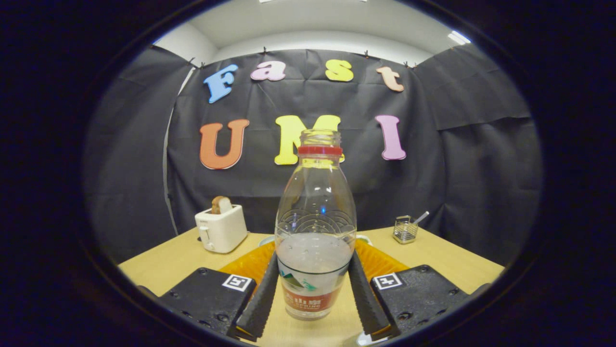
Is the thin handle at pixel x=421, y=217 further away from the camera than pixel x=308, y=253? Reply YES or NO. YES.
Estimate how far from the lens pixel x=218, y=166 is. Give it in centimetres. 71.6 cm.
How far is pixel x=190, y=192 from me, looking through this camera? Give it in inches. 27.2 in.
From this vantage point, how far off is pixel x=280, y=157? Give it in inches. 29.5 in.
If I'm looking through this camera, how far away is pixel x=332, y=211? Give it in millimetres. 93 mm.
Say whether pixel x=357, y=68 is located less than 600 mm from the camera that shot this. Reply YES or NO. NO.
